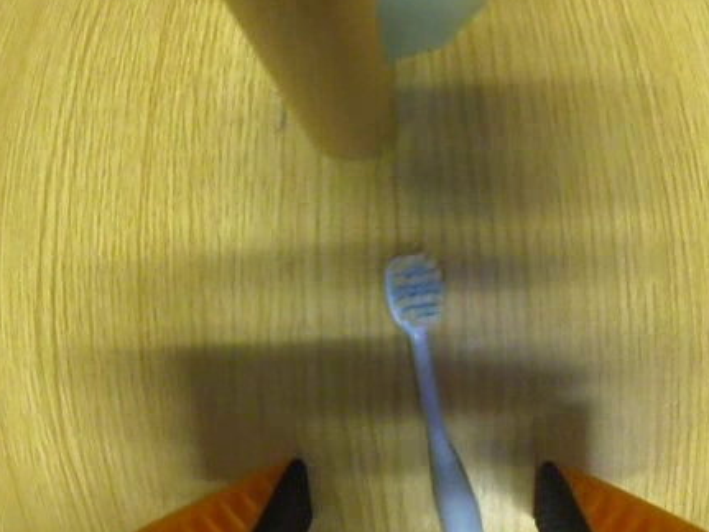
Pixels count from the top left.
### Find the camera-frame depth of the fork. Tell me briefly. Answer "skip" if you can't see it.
skip

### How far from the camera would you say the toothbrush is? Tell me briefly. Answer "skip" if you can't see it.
It's roughly 127 mm from the lens.

